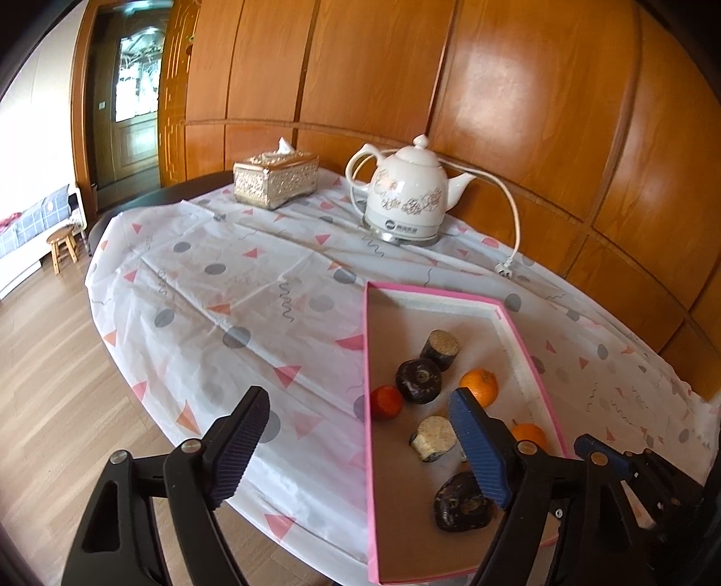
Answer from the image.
3D dist the cloth-covered table @ (215, 288) to the tissue box @ (275, 179) = 28.5 cm.
point-to-point distance the spot at pixel (583, 276)–the white kettle @ (408, 198) = 41.2 cm.
line length the spot at pixel (429, 229) to the spot at pixel (430, 100) = 29.8 cm.
the white kettle @ (408, 198) depth from viewpoint = 42.1 cm.
viewer distance to the tissue box @ (275, 179) = 47.8 cm.
